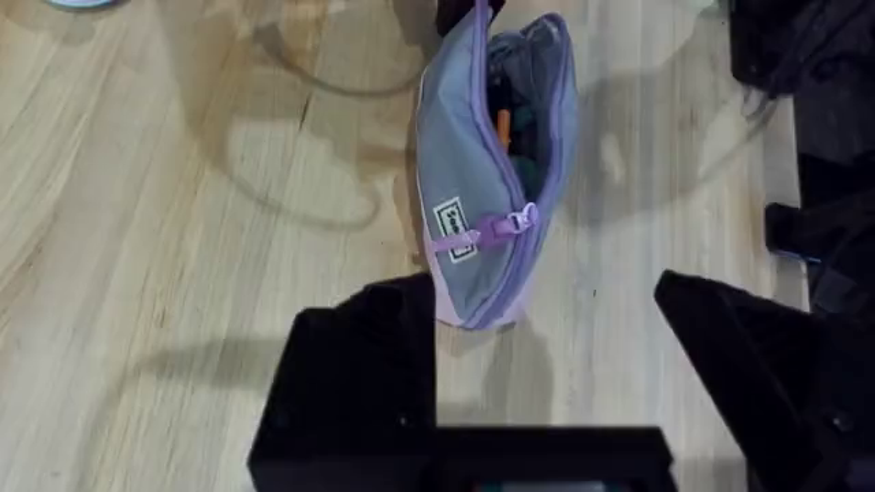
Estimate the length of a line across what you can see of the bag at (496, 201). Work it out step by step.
True span ≈ 21.5 cm
Opposite edges: (496, 36), (496, 324)
Span in pixels = 324 - 36 = 288 px
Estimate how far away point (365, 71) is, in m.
0.397
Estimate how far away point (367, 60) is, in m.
0.400
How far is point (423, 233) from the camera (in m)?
0.370
